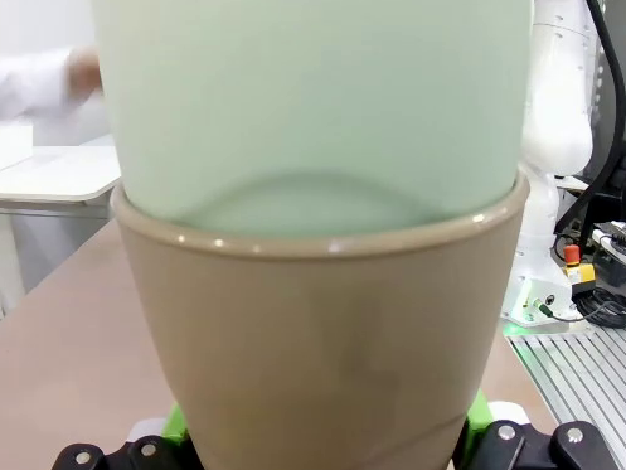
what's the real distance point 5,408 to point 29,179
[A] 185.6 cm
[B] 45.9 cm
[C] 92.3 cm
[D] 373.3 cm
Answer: C
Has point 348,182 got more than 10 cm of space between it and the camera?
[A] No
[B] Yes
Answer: A
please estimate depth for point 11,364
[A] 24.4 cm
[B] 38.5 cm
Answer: B
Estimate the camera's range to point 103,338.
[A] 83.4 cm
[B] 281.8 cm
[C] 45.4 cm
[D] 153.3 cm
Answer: C
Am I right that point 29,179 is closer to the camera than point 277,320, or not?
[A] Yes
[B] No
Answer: B
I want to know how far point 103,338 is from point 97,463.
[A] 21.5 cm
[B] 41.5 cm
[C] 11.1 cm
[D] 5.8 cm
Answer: B
